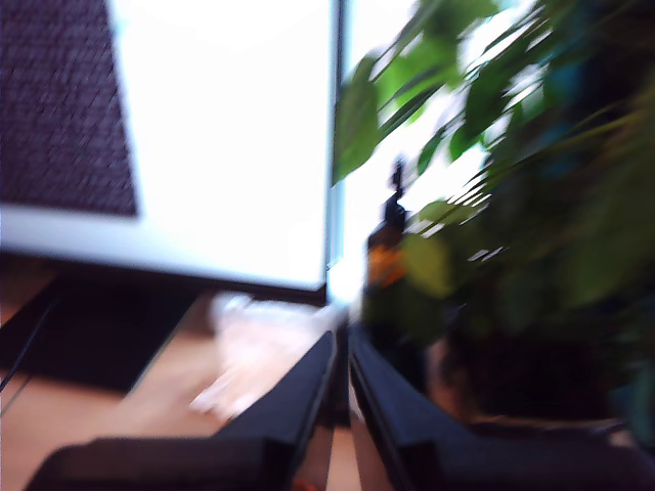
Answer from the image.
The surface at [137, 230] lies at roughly 0.385 metres from the camera.
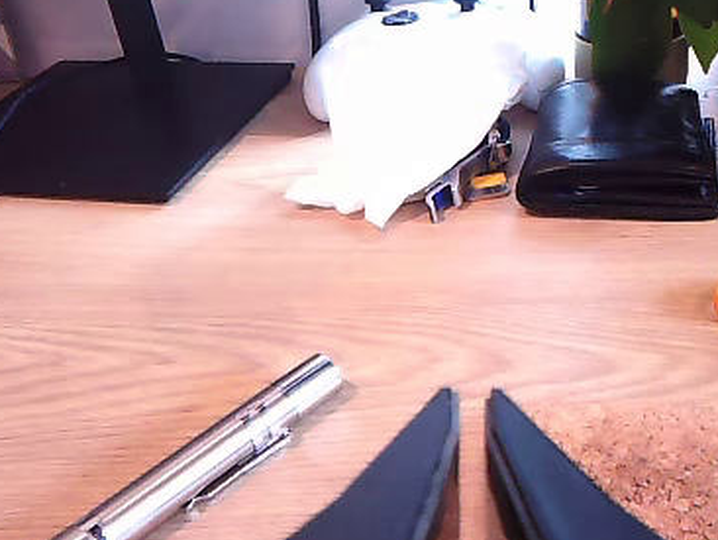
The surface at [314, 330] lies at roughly 0.371 metres from the camera.
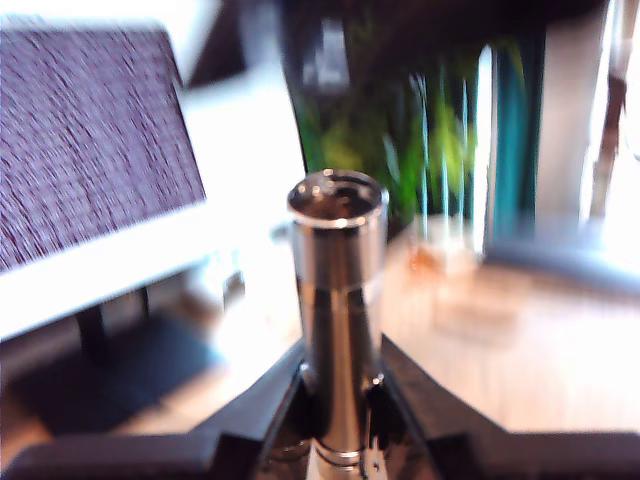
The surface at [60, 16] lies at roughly 0.371 metres from the camera.
